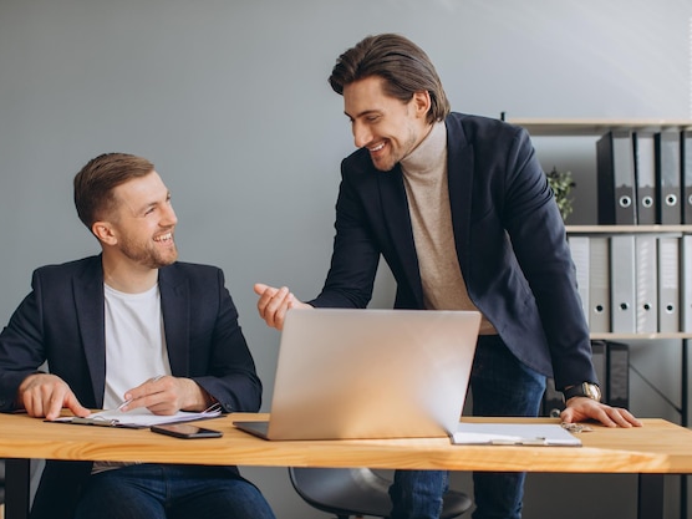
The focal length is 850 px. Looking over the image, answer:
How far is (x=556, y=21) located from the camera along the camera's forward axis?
10.5 ft

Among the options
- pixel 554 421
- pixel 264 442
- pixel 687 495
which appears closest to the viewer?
pixel 264 442

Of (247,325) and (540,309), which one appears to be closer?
(540,309)

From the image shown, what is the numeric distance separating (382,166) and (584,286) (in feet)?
4.12

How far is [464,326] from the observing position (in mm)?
1225

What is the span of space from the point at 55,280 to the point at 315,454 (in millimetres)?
938

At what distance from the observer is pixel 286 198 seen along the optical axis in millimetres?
3228

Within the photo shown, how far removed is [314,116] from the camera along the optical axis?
10.6 ft

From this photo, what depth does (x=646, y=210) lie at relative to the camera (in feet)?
9.32

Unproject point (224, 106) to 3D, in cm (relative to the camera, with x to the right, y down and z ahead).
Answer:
(-46, -59, 325)

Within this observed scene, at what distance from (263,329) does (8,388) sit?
64.9 inches

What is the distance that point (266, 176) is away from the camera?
3229mm

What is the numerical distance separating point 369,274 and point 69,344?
0.68 meters

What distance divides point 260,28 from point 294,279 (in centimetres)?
97

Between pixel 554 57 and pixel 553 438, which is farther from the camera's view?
pixel 554 57

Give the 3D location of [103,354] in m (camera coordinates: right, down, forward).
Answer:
(-0.51, 0.20, 1.80)

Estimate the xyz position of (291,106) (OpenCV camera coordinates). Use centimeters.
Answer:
(-21, -58, 324)

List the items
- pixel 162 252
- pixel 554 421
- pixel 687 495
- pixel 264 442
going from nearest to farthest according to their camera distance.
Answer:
pixel 264 442 → pixel 554 421 → pixel 162 252 → pixel 687 495

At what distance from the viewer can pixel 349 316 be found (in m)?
1.18

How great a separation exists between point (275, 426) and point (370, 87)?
0.84 metres

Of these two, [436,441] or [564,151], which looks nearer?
[436,441]

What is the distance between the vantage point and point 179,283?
1.94m

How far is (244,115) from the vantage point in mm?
3243
